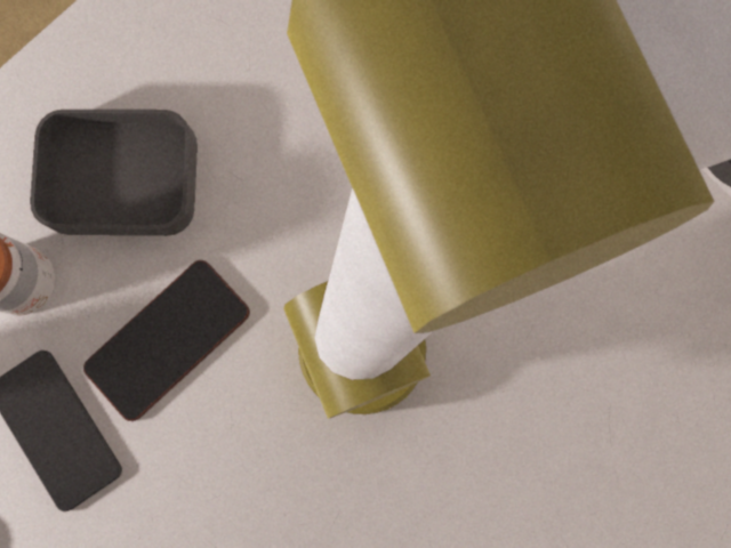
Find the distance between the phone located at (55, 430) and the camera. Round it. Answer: roughly 90 centimetres
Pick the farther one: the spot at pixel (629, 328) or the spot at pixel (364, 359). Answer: the spot at pixel (629, 328)
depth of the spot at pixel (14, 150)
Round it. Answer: roughly 95 centimetres
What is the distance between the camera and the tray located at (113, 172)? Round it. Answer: roughly 94 centimetres
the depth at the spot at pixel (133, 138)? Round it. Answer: roughly 94 centimetres
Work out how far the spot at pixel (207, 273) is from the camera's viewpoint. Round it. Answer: roughly 92 centimetres
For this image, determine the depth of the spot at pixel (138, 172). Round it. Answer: roughly 94 centimetres
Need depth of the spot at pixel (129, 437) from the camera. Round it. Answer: roughly 90 centimetres
